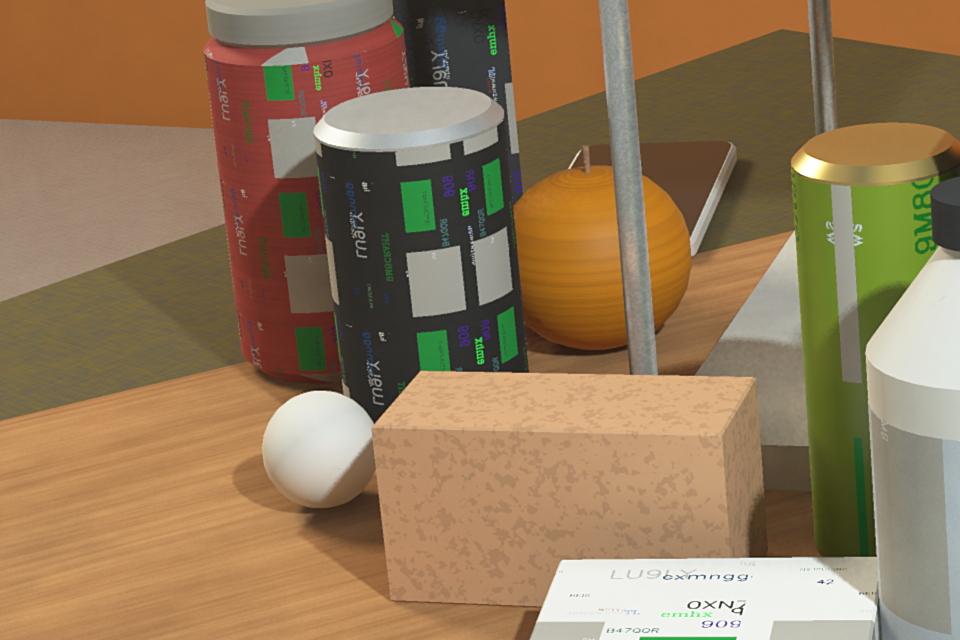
From the lens, the surface at (791, 559) is about 91.1 cm away.
Taking depth into account, the ball at (319, 449) and the box at (562, 478) are 11.9 cm apart.
By my estimate, the ball at (319, 449) is 103.2 cm from the camera.
